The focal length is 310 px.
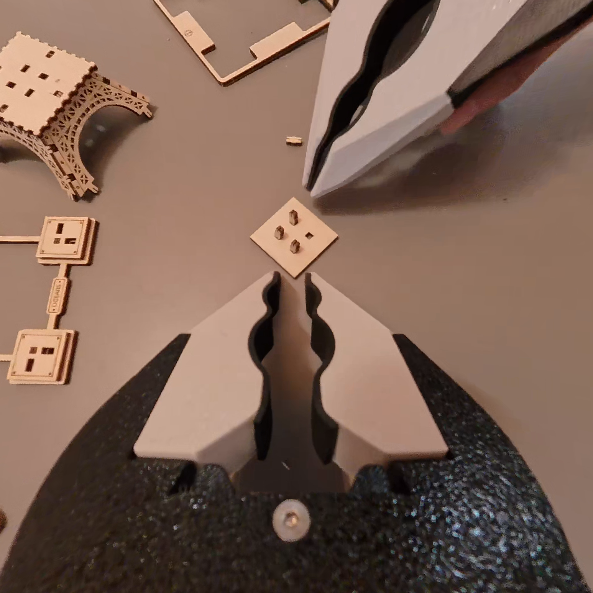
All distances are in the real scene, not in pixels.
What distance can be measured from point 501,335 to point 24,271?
0.781ft

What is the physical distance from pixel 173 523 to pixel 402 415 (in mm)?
51

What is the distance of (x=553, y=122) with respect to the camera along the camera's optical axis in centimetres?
18.0

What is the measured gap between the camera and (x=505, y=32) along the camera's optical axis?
0.315 feet

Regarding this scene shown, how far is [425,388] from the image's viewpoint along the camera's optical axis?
0.078 metres

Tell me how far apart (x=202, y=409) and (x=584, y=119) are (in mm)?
248

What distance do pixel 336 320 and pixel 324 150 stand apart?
0.080 meters

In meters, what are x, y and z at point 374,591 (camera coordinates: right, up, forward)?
(0.011, -0.041, 0.041)

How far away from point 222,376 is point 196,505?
3.4 cm

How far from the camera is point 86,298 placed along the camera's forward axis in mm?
153

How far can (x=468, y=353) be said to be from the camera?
14.4 centimetres

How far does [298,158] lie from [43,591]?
7.16 inches

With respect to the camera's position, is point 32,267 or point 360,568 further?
point 32,267

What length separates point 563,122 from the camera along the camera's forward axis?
17.9 centimetres

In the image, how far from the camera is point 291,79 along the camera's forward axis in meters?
0.190

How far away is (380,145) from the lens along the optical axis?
12.5cm

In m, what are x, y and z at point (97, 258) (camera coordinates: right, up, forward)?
(-0.102, 0.019, 0.159)

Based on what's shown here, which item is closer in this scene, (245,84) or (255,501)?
(255,501)

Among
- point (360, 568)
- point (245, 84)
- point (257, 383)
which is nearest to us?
point (360, 568)

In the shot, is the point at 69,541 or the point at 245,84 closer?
the point at 69,541

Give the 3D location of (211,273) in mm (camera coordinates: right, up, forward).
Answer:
(-44, 12, 156)

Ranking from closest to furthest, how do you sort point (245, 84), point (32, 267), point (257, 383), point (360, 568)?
1. point (360, 568)
2. point (257, 383)
3. point (32, 267)
4. point (245, 84)

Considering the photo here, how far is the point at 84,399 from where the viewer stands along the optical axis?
0.457 ft
